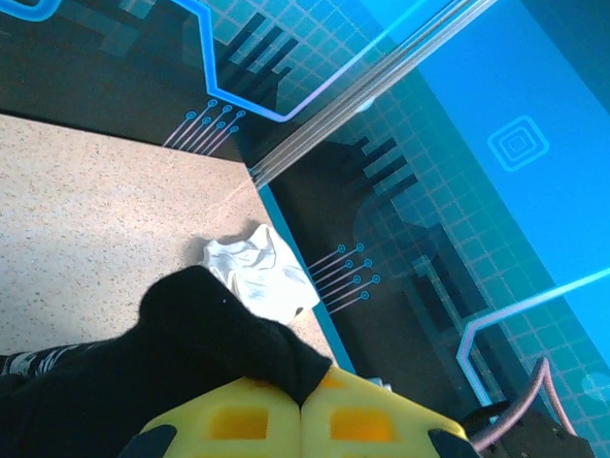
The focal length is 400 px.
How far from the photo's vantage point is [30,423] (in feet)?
0.339

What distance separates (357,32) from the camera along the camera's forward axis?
0.685 meters

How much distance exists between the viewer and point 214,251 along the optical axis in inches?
24.85

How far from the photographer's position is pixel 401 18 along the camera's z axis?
0.699 m

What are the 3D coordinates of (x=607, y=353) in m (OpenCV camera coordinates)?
(0.461, 0.190, 0.614)

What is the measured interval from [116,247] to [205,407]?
0.527m

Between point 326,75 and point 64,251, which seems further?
point 326,75

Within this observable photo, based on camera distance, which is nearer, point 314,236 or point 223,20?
point 223,20

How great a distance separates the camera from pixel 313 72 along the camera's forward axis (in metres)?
0.730

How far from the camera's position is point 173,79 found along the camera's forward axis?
597 mm

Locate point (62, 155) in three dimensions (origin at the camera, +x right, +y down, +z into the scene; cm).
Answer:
(-33.7, -10.2, 54.6)

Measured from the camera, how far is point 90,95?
55.1cm

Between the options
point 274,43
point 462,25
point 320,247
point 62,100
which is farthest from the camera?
point 320,247

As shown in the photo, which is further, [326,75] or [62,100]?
[326,75]

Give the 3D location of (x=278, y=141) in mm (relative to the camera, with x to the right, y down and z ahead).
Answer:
(-59, -193, 894)

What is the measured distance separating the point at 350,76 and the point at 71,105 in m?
0.496

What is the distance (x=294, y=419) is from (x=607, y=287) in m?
0.721

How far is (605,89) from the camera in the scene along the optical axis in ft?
2.033

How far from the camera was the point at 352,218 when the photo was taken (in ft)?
2.780

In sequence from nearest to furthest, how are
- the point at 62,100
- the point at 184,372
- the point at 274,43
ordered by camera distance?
the point at 184,372 → the point at 62,100 → the point at 274,43

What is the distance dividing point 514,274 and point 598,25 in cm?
40.5

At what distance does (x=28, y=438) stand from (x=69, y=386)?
2.2 cm

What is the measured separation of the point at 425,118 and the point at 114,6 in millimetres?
547
